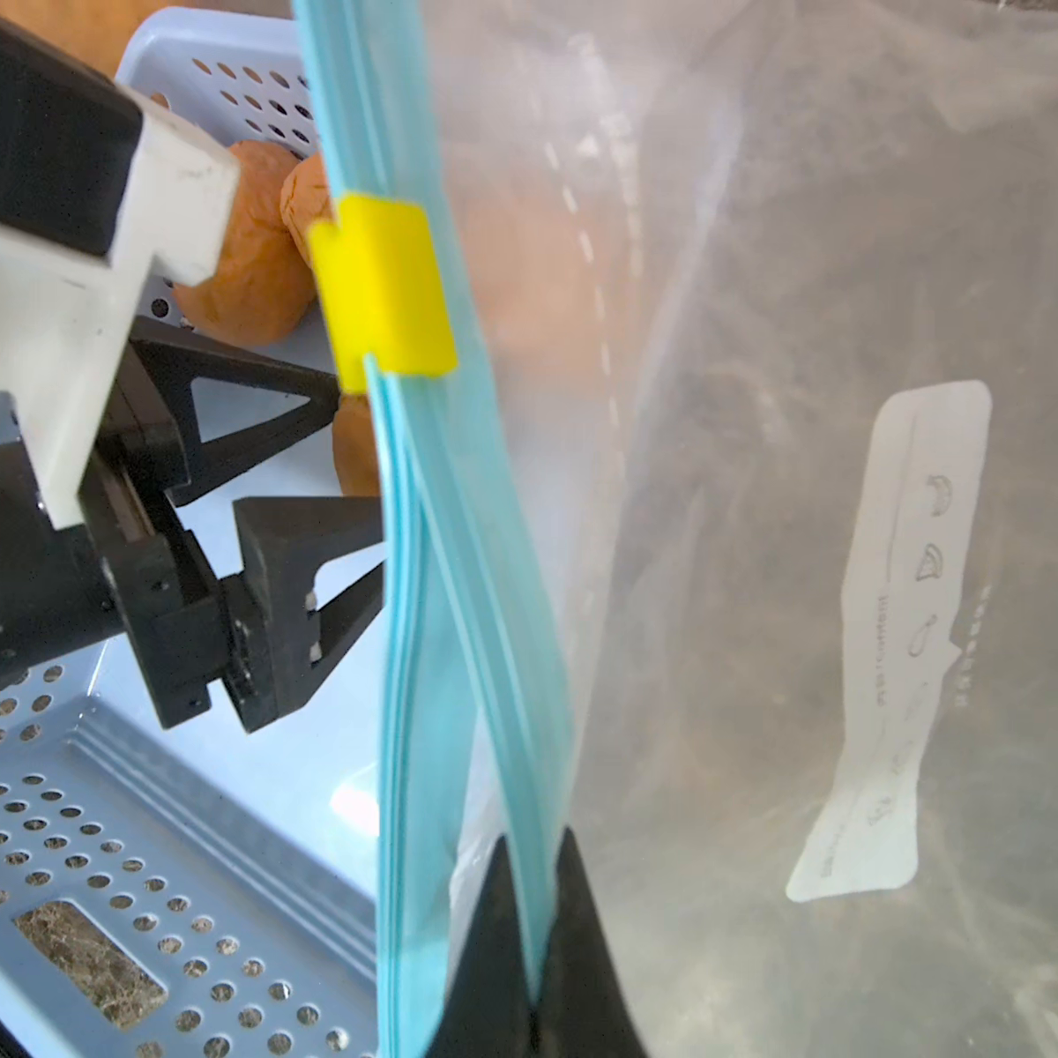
### What's the actual width across the yellow slider located at column 381, row 283?
0.6 in

### i need the depth for the yellow slider located at column 381, row 283
2.7 in

